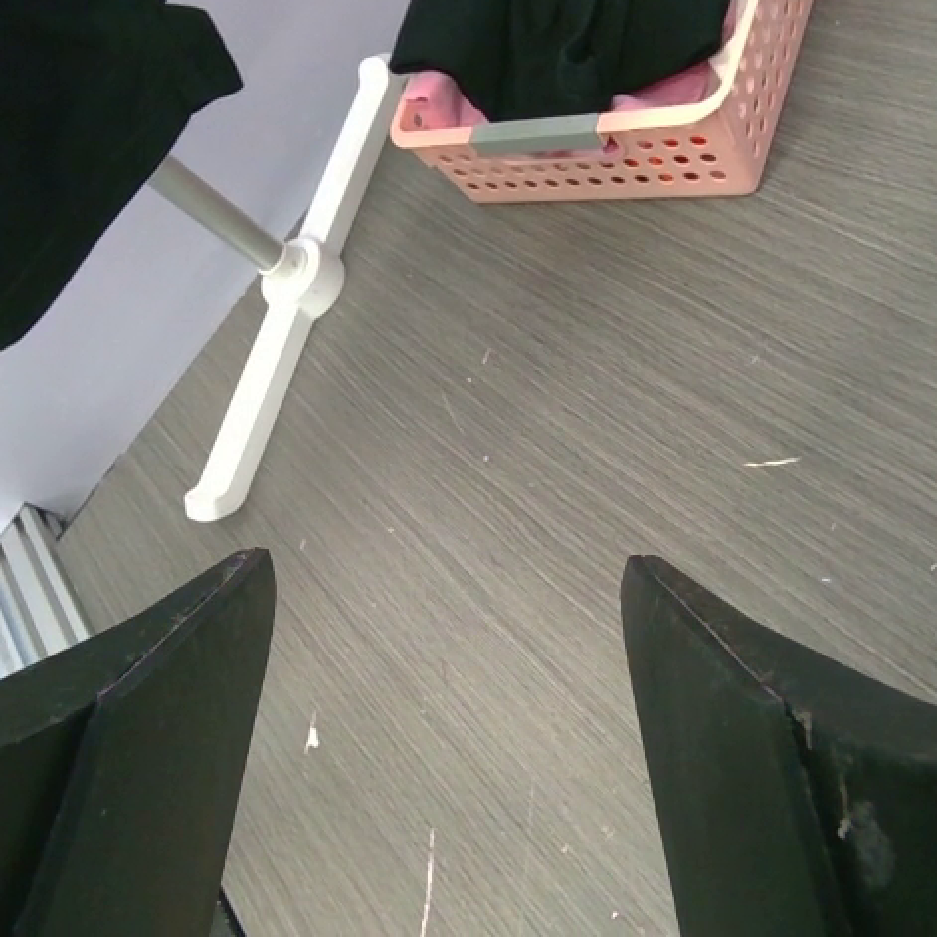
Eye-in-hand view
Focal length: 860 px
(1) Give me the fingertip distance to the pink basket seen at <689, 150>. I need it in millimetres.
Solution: 359 mm
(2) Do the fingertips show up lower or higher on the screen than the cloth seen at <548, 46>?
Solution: Lower
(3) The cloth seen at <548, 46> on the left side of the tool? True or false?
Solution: False
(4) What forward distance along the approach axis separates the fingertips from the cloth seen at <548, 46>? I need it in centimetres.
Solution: 40.7 cm
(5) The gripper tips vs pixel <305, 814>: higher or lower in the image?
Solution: Higher
